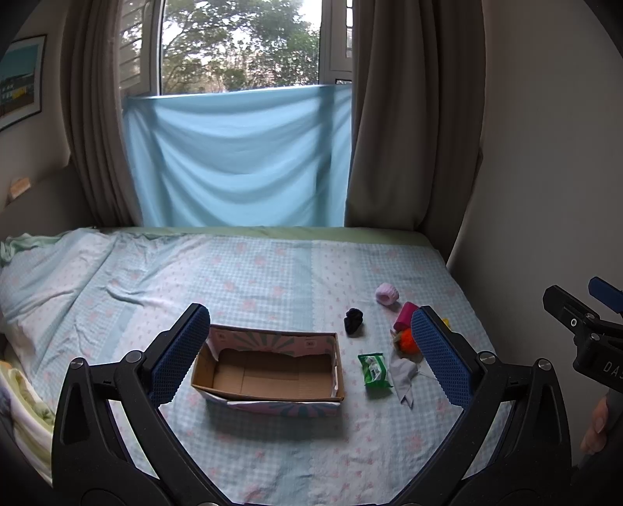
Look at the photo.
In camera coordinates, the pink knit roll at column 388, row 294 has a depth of 0.740 m.
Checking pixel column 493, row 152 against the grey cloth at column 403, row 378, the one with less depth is the grey cloth at column 403, row 378.
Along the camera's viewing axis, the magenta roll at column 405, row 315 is 0.647 m out.
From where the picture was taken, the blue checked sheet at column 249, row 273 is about 0.900 m away.
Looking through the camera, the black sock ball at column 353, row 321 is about 0.658 m away.
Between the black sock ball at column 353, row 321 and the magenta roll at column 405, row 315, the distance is 0.157 m.
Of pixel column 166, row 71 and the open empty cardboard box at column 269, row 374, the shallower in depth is the open empty cardboard box at column 269, row 374.
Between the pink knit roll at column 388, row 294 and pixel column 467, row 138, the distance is 0.697 m.
